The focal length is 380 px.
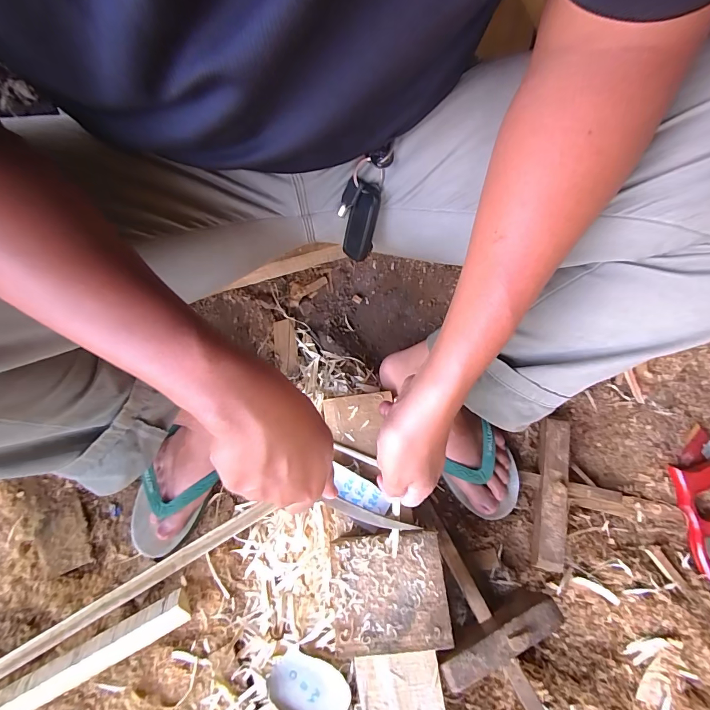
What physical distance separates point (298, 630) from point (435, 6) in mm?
578

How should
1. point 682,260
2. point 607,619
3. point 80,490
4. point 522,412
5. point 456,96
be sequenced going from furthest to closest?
1. point 80,490
2. point 607,619
3. point 522,412
4. point 456,96
5. point 682,260

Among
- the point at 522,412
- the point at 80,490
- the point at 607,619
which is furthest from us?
the point at 80,490

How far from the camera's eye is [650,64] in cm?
20.3

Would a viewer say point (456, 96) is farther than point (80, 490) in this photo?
No

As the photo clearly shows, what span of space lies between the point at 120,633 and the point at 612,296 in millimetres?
624

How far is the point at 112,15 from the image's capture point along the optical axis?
167 millimetres

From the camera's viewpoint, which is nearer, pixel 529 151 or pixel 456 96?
pixel 529 151

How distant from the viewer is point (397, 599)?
15.25 inches

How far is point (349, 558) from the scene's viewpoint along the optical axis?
403mm

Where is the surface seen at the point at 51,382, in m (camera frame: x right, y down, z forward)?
(-0.253, 0.023, 0.317)

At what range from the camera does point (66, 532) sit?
0.527 metres

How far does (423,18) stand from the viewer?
193mm

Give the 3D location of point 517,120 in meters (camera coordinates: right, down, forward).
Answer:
(0.105, -0.151, 0.245)

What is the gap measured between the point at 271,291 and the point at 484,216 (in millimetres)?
426

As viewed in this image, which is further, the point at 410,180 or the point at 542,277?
the point at 410,180

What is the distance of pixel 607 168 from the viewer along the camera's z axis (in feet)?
0.742

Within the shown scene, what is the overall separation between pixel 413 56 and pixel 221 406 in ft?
0.767

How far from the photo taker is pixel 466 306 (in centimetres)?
27.2

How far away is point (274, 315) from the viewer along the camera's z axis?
0.614 m

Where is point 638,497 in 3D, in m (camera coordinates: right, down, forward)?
(0.389, 0.194, 0.520)

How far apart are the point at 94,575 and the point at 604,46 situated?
2.465 ft

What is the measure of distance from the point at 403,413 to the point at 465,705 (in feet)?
1.352
